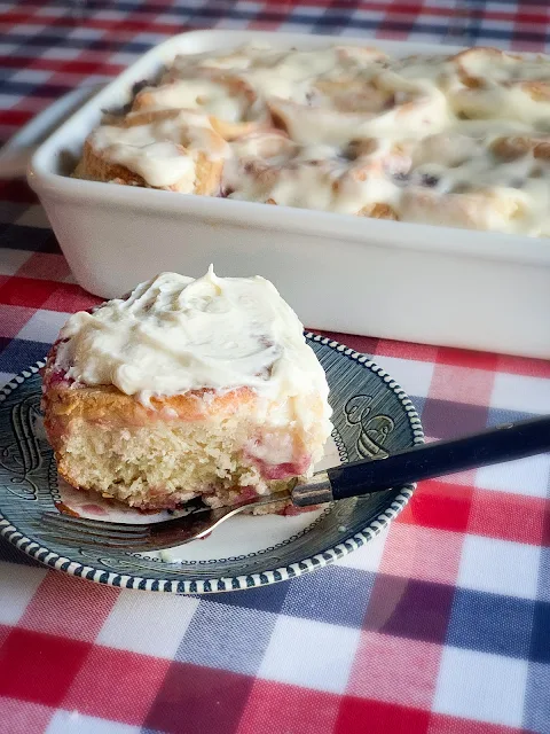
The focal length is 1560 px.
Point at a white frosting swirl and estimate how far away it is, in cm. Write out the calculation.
Location: (194, 340)
Edge pixels: (61, 337), (311, 349)
Apparent size = sqrt((311 - 61)^2 + (349 - 337)^2) = 250 px
Actual size: about 8.8 cm
Depth = focal length * actual size / apparent size = 1560 * 8.8 / 250 = 54.9 cm
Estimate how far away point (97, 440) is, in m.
0.54
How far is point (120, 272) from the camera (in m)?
0.69
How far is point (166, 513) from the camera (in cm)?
55.1
